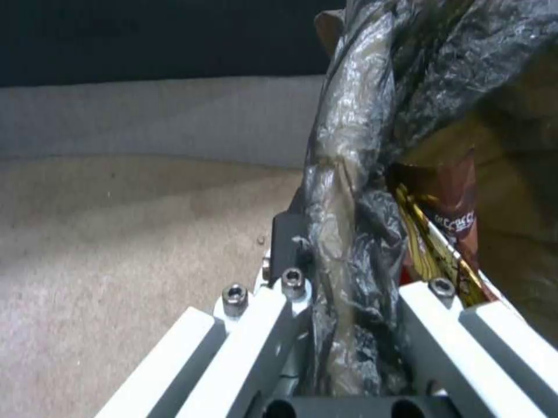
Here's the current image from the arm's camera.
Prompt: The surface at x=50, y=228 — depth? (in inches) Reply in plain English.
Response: Somewhere near 19.1 inches.

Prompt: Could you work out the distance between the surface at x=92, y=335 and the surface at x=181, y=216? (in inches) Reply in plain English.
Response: roughly 7.7 inches

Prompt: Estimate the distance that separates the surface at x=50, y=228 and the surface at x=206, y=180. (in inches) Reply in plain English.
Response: ~10.8 inches

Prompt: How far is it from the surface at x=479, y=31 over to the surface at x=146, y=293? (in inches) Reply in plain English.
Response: Estimated: 17.7 inches.

